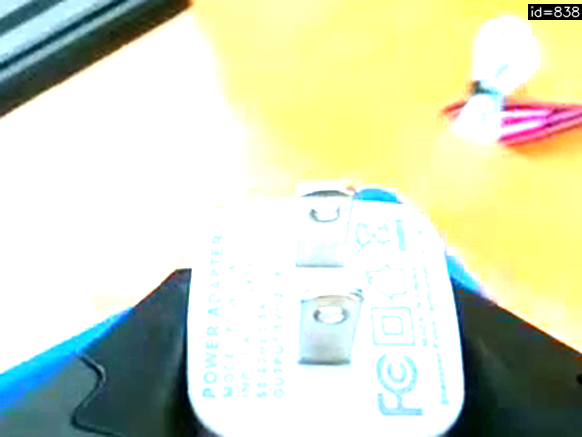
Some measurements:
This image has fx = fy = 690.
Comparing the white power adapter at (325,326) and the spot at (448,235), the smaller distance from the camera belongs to the white power adapter at (325,326).
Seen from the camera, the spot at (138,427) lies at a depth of 0.061 m.
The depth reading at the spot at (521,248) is 0.260 m.
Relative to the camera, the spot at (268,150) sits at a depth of 0.312 m.
